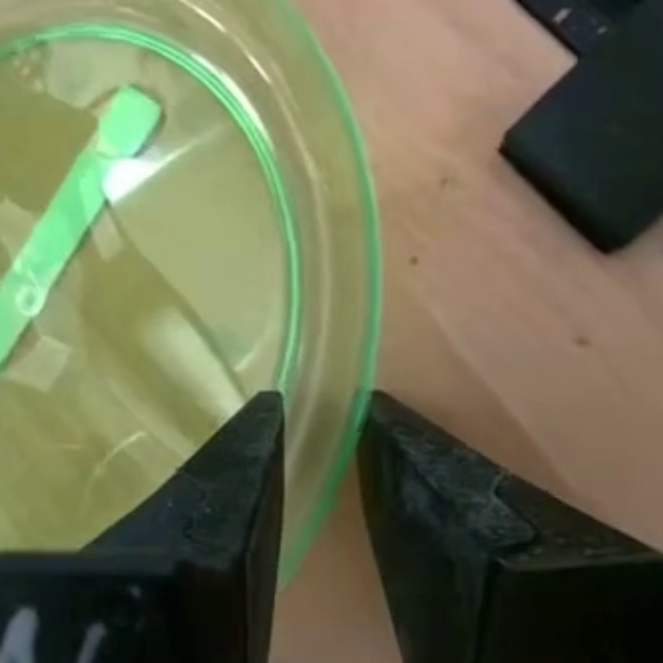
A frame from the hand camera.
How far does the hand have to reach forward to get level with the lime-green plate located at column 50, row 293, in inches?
1.2 inches more.

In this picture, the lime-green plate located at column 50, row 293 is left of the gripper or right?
Hmm, left.

